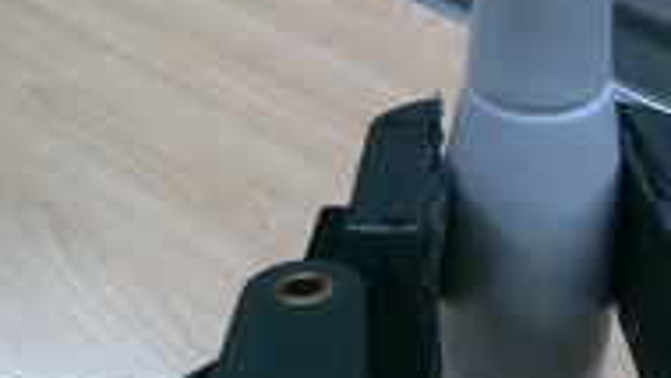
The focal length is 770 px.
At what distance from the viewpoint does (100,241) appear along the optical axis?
38.3 cm

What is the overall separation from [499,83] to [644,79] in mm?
1260

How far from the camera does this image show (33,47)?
45.1 cm

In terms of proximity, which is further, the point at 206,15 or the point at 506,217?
the point at 206,15

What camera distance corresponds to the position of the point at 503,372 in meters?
0.094

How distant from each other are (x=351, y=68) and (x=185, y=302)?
163 mm

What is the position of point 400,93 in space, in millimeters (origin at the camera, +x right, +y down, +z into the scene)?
(38, -55, 436)

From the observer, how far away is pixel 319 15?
18.55 inches

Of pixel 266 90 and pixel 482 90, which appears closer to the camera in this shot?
pixel 482 90

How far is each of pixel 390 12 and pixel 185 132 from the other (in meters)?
0.148

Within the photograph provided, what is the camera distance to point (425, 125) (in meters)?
0.096

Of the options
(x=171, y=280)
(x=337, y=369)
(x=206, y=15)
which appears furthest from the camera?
(x=206, y=15)

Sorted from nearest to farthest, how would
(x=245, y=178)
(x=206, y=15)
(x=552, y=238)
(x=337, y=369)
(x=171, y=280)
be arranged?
(x=337, y=369)
(x=552, y=238)
(x=171, y=280)
(x=245, y=178)
(x=206, y=15)

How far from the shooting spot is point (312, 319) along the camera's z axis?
0.225ft

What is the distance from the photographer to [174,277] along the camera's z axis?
373 mm

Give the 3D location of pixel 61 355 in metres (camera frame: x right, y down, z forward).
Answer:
(-0.113, 0.069, 0.354)

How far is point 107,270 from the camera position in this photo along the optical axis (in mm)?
375

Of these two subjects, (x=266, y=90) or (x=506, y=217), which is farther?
(x=266, y=90)

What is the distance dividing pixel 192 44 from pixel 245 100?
5.3 cm

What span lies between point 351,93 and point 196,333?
15.6 cm

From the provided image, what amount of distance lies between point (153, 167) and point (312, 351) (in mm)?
353

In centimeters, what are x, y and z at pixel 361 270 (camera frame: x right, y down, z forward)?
(0.3, 0.8, 7.7)

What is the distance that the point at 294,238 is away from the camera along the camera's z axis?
15.08 inches
